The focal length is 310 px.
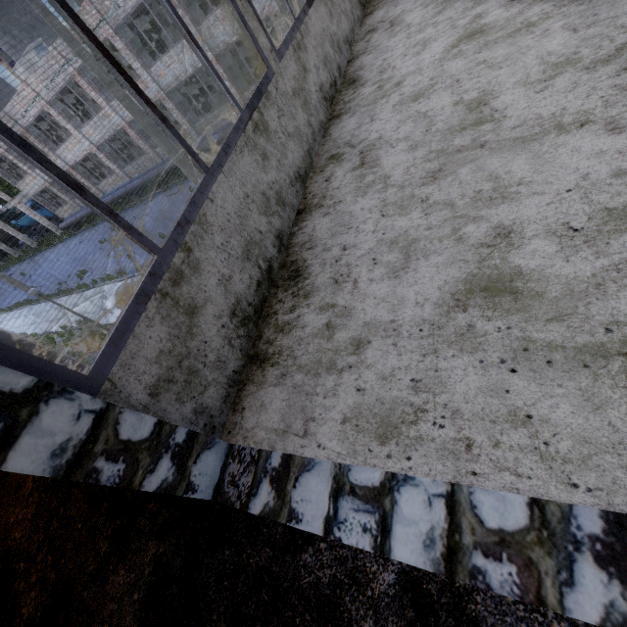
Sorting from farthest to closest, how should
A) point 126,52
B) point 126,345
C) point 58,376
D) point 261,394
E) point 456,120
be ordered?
point 126,52, point 456,120, point 261,394, point 126,345, point 58,376

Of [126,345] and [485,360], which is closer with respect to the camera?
[485,360]

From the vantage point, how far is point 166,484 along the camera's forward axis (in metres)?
1.52

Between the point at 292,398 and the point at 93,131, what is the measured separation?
3032 centimetres

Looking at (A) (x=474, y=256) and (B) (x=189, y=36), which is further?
(B) (x=189, y=36)

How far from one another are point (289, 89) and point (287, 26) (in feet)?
56.5

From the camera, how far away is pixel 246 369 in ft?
7.10

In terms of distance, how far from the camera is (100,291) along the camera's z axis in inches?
734

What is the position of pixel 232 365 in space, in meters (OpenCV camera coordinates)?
(-0.54, 0.35, 2.10)

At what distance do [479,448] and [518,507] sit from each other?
0.22 m

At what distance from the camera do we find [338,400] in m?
1.69

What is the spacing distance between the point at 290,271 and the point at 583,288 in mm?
1785

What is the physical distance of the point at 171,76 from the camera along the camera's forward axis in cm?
1877

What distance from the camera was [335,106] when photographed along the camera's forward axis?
12.4 feet

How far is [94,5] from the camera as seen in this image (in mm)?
16453

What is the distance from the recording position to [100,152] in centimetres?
2459

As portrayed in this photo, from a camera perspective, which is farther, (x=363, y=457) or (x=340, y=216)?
(x=340, y=216)

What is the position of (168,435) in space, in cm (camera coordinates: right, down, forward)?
(-72, 60, 155)

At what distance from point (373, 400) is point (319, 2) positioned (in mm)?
4780

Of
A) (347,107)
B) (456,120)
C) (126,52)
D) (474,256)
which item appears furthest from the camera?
(126,52)

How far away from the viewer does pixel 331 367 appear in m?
1.82

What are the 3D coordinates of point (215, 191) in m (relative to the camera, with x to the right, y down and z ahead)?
(-0.66, -0.82, 2.11)

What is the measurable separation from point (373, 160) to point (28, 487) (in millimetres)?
4144
